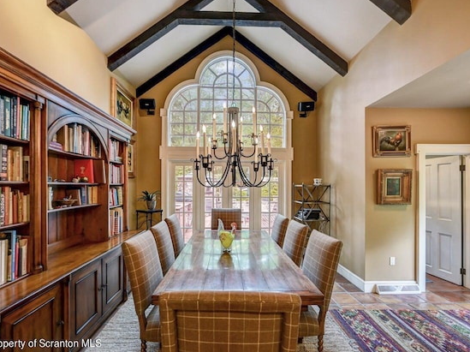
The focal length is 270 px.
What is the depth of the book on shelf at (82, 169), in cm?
304.9
